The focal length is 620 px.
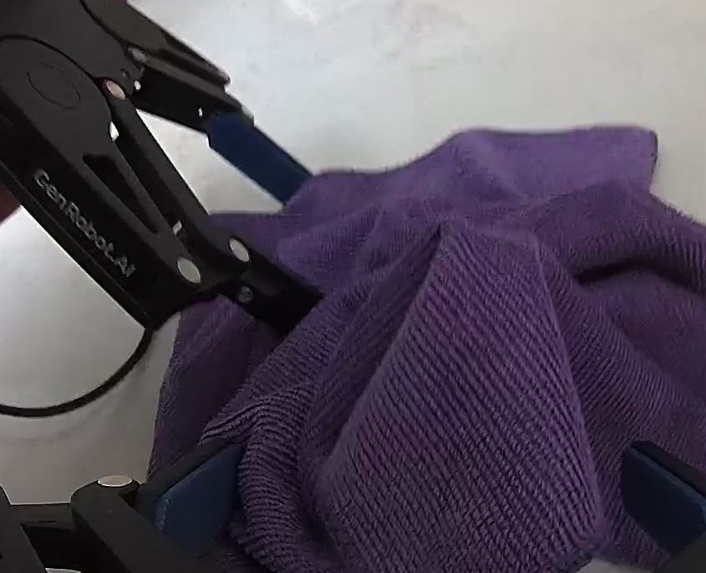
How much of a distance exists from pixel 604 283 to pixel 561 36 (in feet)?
0.741

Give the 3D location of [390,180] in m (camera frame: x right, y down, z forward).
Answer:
(0.015, -0.045, 0.264)

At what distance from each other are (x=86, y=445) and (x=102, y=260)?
4.55 inches

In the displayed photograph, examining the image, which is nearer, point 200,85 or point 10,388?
point 200,85

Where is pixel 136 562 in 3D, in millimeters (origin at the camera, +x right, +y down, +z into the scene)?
(-27, 33, 68)

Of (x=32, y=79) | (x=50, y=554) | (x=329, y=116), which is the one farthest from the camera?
(x=329, y=116)

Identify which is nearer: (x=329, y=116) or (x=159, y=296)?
(x=159, y=296)

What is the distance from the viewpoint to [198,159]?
1.096ft

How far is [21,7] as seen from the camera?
0.146 meters

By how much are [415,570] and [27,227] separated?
0.338 metres

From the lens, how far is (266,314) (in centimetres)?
18.5

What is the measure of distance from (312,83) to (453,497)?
0.982ft

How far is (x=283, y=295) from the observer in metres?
0.181

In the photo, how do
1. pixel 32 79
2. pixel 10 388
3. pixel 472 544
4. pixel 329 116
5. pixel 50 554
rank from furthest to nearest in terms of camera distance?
pixel 329 116, pixel 10 388, pixel 32 79, pixel 472 544, pixel 50 554

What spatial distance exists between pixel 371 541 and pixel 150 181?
106 millimetres

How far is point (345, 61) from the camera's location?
36.4 centimetres

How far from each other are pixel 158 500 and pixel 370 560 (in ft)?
0.133

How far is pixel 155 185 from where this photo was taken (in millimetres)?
158

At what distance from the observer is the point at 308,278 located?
0.634 ft

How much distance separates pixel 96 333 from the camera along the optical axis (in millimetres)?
264

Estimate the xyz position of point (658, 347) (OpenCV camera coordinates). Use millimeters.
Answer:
(80, 16, 151)

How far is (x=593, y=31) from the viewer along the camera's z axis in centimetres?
32.0
